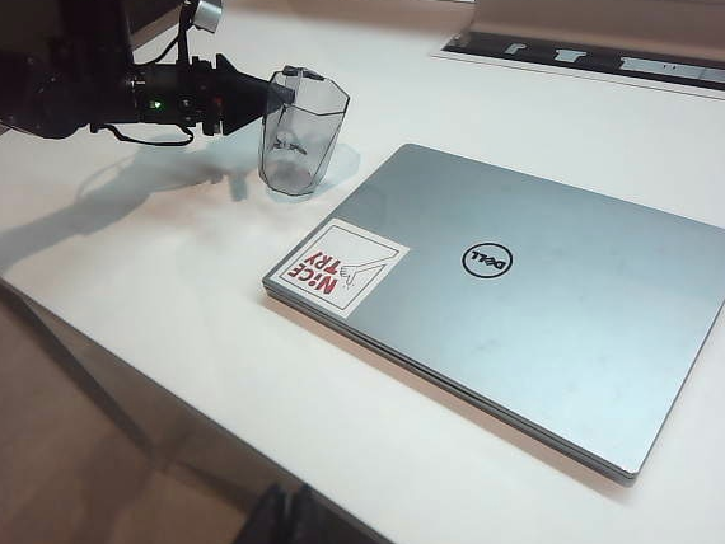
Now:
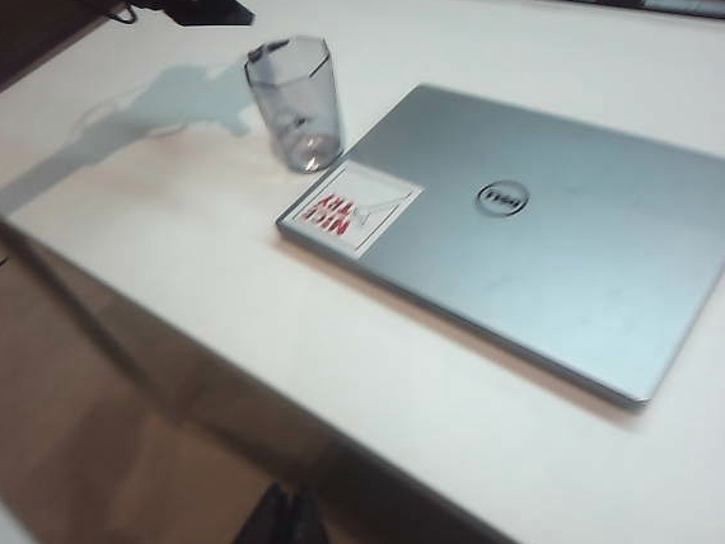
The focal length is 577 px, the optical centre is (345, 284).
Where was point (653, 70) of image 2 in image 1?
[633, 132]
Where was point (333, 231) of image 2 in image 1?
[320, 290]
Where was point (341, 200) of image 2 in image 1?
[328, 258]
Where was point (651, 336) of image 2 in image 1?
[639, 405]
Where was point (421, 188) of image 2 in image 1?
[408, 248]
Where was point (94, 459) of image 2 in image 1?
[73, 508]
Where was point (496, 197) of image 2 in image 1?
[482, 259]
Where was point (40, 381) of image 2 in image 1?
[19, 425]
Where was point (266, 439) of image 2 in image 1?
[251, 487]
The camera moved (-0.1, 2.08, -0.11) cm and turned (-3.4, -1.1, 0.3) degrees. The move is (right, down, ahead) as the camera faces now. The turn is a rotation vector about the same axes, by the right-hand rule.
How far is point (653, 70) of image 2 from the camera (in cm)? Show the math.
Same point in image 1: (633, 132)
Lens distortion: small
Corrected for the turn = (633, 132) rotated by (3.4, 1.1, -0.3) degrees = (651, 91)
Shift in y = 91 − 70 = 21 px
Pixels from centre = 91 − 284 = -193 px
Depth = (focal length × move down − pixels from centre × move ahead) ÷ shift = (577 × 2.08 − (-193) × (-0.11)) ÷ 21 = (1200.16 − 21.23) ÷ 21 = 1178.93 ÷ 21 = 56.1 cm
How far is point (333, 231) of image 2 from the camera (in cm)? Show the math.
Same point in image 1: (320, 290)
Lens distortion: small
Corrected for the turn = (320, 290) rotated by (3.4, 1.1, -0.3) degrees = (331, 256)
Shift in y = 256 − 231 = 25 px
Pixels from centre = 256 − 284 = -28 px
Depth = (focal length × move down − pixels from centre × move ahead) ÷ shift = (577 × 2.08 − (-28) × (-0.11)) ÷ 25 = (1200.16 − 3.08) ÷ 25 = 1197.08 ÷ 25 = 47.9 cm
